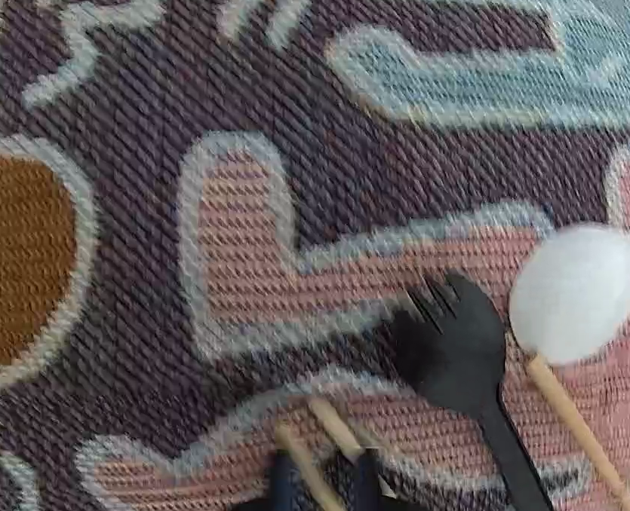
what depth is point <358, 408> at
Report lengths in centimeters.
Looks like 11.9 centimeters.
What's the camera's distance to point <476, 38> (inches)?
Roughly 4.8 inches.
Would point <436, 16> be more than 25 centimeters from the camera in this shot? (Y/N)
N
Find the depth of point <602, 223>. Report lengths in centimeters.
Maybe 12.9 centimeters.
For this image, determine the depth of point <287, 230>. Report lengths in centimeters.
Depth: 11.7 centimeters.
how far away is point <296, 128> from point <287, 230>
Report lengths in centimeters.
I'd say 2.7 centimeters.
